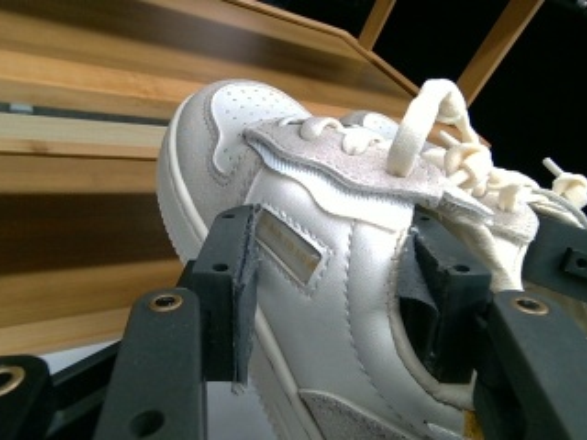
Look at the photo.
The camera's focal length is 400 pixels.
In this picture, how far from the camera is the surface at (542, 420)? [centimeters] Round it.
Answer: ~5cm
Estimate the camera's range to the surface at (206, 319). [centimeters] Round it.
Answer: ~7cm
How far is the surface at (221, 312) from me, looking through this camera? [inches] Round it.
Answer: ~3in
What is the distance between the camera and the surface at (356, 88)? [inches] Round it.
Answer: ~13in
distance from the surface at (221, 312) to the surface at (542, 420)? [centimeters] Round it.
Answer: ~5cm
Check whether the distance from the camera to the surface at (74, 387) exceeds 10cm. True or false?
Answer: false
